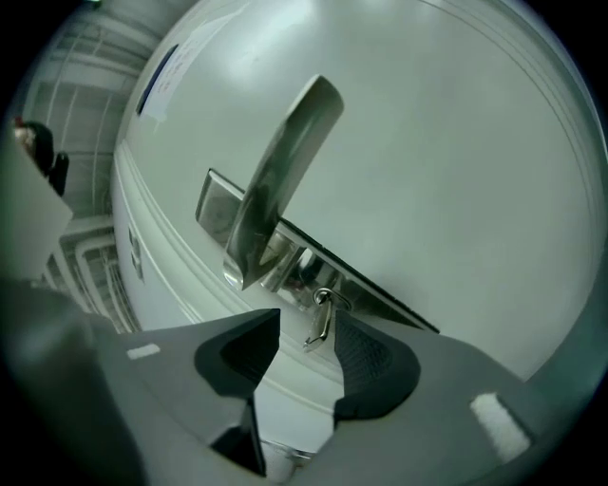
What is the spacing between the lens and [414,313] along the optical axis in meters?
0.111

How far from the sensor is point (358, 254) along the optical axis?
0.118 m

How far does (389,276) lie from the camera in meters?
0.113

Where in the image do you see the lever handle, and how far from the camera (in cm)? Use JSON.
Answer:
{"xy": [284, 160], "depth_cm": 5.5}

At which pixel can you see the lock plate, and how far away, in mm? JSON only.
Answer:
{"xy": [216, 208], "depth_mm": 145}

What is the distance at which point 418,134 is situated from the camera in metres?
0.081

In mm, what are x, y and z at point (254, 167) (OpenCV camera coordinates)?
(-51, -73, 128)

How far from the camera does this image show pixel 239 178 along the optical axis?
5.32 inches

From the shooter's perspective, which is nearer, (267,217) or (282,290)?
(267,217)

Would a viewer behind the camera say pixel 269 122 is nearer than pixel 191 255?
Yes

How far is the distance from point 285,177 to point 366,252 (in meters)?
0.089

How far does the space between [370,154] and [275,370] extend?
29.8 centimetres

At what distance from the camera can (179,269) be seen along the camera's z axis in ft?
0.646

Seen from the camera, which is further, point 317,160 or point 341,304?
point 341,304

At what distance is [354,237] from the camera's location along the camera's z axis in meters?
0.116

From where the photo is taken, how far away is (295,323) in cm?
15.6

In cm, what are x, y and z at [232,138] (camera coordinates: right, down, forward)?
(-8.1, -11.5, 12.9)

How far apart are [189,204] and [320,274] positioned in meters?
0.205

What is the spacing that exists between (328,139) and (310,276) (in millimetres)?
119
